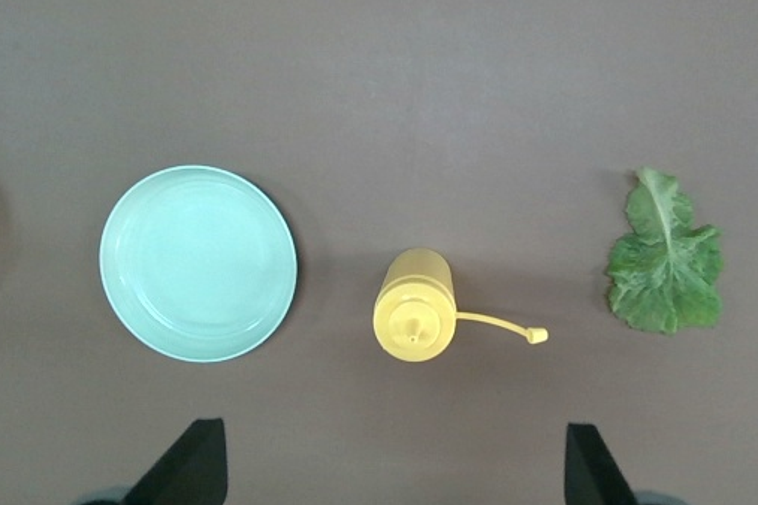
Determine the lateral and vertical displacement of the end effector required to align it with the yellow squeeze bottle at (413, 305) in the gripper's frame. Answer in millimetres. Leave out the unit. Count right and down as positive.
(-6, 28)
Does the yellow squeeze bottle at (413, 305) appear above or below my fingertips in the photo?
above
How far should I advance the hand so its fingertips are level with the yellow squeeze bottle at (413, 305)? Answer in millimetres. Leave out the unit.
259
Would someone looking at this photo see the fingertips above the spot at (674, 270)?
no
